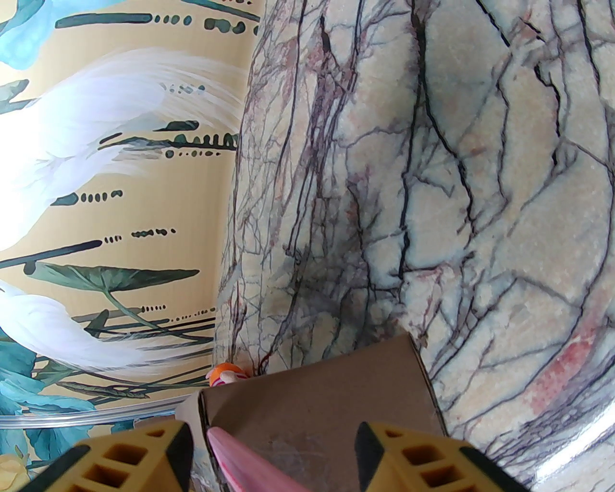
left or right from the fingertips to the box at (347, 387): right
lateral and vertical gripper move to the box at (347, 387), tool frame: 1.8 inches to the right and 3.5 inches down
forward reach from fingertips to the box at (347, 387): 3.0 inches
